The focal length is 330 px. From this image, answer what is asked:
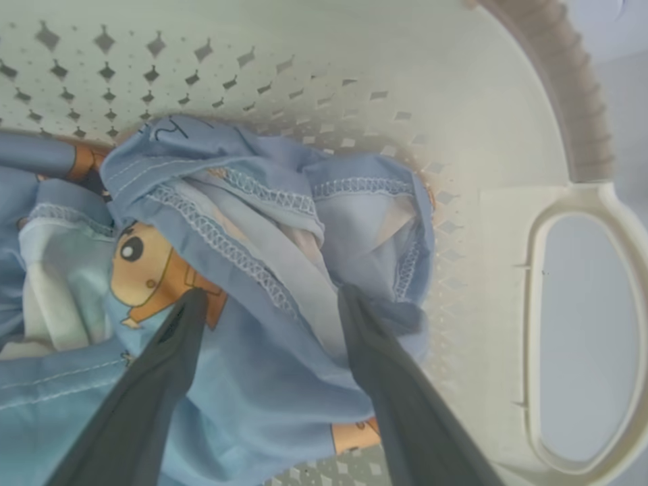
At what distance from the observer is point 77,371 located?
0.110 meters

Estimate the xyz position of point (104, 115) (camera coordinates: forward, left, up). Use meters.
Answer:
(0.110, 0.079, 0.046)

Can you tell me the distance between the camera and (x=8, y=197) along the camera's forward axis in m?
0.113

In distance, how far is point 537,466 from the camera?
0.392 feet

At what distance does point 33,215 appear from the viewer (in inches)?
4.42

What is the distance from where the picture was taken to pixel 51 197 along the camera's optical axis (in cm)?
11.5

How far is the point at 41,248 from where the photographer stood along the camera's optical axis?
110 millimetres

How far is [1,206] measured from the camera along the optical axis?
11.2cm

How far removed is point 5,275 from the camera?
11.8 centimetres

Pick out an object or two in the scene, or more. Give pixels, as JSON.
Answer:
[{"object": "clothes", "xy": [255, 222]}]

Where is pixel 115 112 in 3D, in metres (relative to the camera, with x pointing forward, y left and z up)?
(0.110, 0.075, 0.047)
